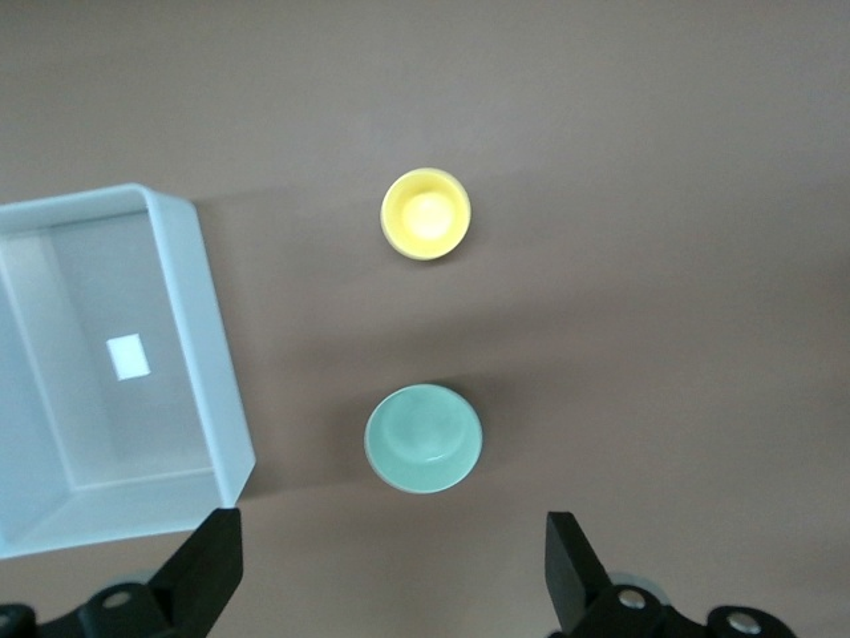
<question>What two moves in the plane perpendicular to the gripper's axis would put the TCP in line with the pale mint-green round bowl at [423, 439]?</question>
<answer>0.3 centimetres right, 10.4 centimetres down</answer>
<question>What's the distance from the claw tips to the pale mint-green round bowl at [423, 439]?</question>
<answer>42.6 centimetres</answer>
